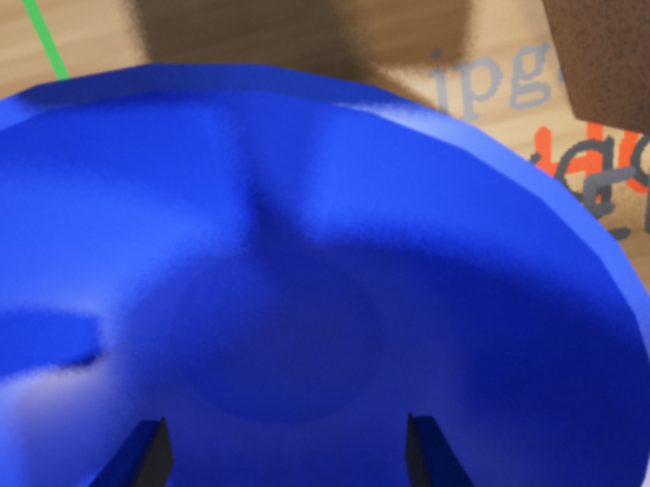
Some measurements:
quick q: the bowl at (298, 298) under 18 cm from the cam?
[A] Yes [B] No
A

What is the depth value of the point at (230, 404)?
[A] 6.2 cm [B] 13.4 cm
B

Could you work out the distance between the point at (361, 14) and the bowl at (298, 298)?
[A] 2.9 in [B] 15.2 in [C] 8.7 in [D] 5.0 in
A

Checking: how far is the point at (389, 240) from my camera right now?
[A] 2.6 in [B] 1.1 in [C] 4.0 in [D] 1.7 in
C

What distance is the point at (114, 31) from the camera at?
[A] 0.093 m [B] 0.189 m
A

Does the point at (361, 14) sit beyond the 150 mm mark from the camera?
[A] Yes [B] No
B

